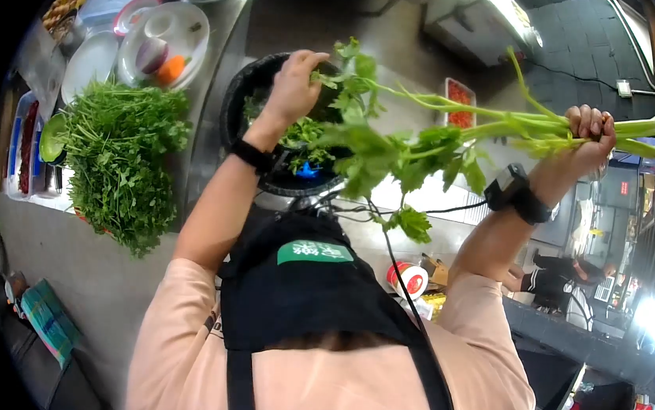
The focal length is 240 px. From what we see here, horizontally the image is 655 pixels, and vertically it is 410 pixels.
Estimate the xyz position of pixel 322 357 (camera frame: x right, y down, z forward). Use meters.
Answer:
(-0.008, 0.137, 0.187)

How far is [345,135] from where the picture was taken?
0.213 meters

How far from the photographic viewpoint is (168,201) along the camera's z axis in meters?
0.438

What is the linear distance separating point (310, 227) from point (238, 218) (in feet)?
0.750

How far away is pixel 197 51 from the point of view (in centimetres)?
47.9

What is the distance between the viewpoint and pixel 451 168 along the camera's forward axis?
249mm

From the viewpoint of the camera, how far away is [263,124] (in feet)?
1.013

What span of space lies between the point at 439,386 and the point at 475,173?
224mm

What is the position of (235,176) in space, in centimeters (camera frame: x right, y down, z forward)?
(-11.6, -3.6, 28.9)

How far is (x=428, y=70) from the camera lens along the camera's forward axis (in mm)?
1811

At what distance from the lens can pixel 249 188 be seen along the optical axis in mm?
309

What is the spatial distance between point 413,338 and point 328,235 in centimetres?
30.9

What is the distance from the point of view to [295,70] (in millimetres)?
313

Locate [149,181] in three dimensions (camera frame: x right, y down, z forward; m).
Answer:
(-0.337, -0.047, 0.364)

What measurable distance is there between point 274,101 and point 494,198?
1.081 ft

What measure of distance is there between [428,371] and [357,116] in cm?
25.5

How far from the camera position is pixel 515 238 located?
0.266 metres

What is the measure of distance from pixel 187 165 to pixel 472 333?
643 millimetres
